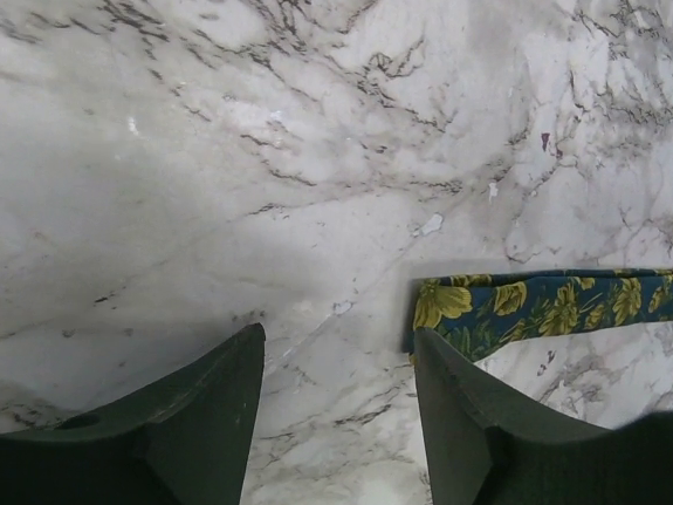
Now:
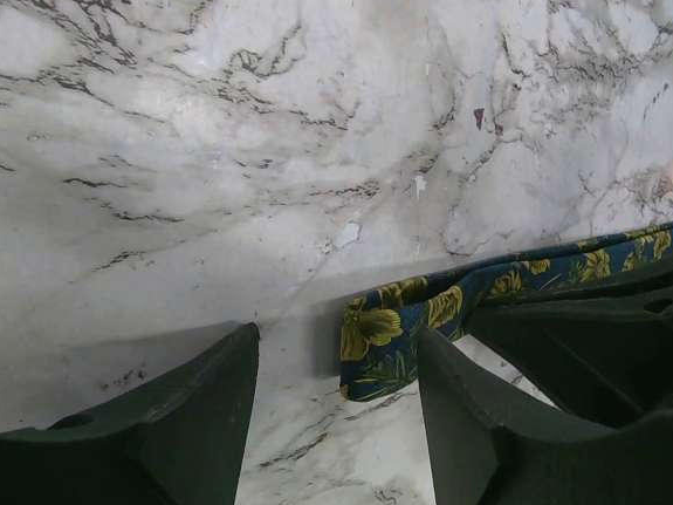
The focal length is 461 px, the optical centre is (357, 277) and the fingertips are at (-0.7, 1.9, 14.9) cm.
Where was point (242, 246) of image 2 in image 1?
[354, 217]
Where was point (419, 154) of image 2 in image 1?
[495, 163]
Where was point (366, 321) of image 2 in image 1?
[441, 294]
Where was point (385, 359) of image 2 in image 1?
[453, 331]
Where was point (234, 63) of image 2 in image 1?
[372, 63]
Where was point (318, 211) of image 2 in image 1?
[414, 198]
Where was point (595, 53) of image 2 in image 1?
[642, 100]
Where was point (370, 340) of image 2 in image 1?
[443, 311]
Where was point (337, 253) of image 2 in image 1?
[423, 238]
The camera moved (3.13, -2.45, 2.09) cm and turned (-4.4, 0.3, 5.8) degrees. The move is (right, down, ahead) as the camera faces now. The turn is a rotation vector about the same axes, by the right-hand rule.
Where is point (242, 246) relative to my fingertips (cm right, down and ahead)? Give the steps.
Same point in image 1: (354, 217)
Lens distortion: small
Corrected for the turn = (354, 217) rotated by (4.4, -0.3, -5.8) degrees = (344, 181)
Shift in x = 344 − 242 = 102 px
Pixels from centre = 344 − 357 = -13 px
Depth = (focal length × move right − pixels from centre × move ahead) ÷ shift = (461 × 3.13 − (-13) × 2.09) ÷ 102 = (1442.93 − (-27.17)) ÷ 102 = 1470.1 ÷ 102 = 14.4 cm
Right of the camera = (x − centre x) × depth ÷ focal length = (242 − 357) × 14.4 ÷ 461 = -3.6 cm
Down from the camera = (y − centre y) × depth ÷ focal length = (246 − 277) × 14.4 ÷ 461 = -1.0 cm
Offset = (right, down, depth) − fingertips = (-3.6, -1.0, 14.4) − (-0.7, 1.9, 14.9) = (-2.9, -2.9, -0.5) cm
Between the fingers? no
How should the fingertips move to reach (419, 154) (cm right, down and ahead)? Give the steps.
Same point in image 1: (495, 163)
Lens distortion: small
Corrected for the turn = (495, 163) rotated by (4.4, -0.3, -5.8) degrees = (481, 111)
Shift in x = 481 − 419 = 62 px
Pixels from centre = 481 − 357 = 124 px
Depth = (focal length × move right − pixels from centre × move ahead) ÷ shift = (461 × 3.13 − 124 × 2.09) ÷ 62 = (1442.93 − 259.16) ÷ 62 = 1183.77 ÷ 62 = 19.1 cm
Right of the camera = (x − centre x) × depth ÷ focal length = (419 − 357) × 19.1 ÷ 461 = 2.6 cm
Down from the camera = (y − centre y) × depth ÷ focal length = (154 − 277) × 19.1 ÷ 461 = -5.1 cm
Offset = (right, down, depth) − fingertips = (2.6, -5.1, 19.1) − (-0.7, 1.9, 14.9) = (3.3, -7.0, 4.2) cm
Between the fingers? no
